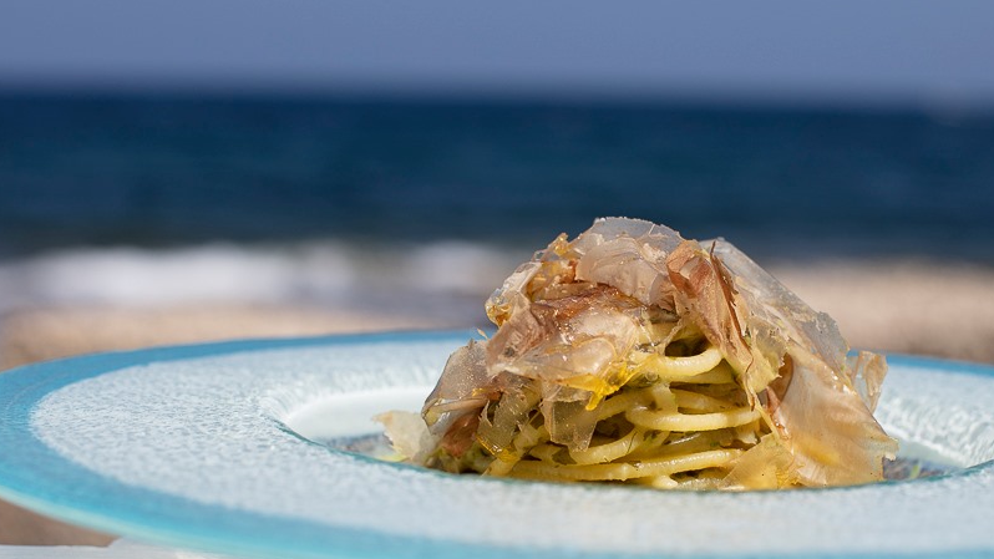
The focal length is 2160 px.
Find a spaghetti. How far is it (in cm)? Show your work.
Pixel: (649, 375)
Opposite edges: (385, 415), (878, 384)
Size in pixels = √((878 - 385)² + (415 - 384)²) = 494 px
Actual size ≈ 10.5 cm
Depth = focal length · actual size / size in pixels = 2160 · 10.5 / 494 = 45.9 cm
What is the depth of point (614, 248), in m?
0.465
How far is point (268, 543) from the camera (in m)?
0.389
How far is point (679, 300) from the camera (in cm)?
45.8
